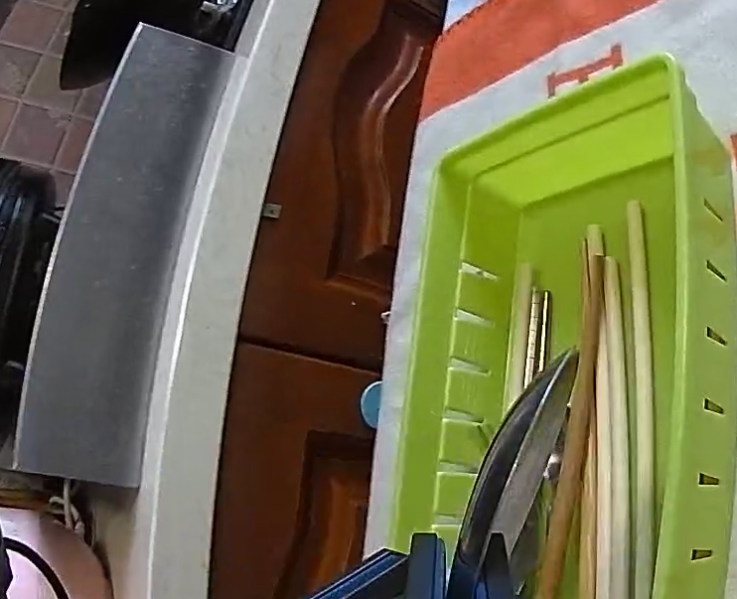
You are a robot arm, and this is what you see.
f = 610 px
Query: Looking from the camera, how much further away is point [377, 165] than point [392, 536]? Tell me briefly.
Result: It's 0.290 m deeper.
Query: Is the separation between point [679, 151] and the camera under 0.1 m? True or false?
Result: false
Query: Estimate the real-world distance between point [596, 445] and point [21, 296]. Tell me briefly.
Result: ~0.485 m
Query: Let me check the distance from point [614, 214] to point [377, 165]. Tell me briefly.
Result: I'd say 0.304 m.
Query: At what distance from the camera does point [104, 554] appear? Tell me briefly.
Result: Somewhere near 0.491 m.
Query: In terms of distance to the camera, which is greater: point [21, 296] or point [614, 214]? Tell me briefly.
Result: Point [21, 296] is the more distant one.
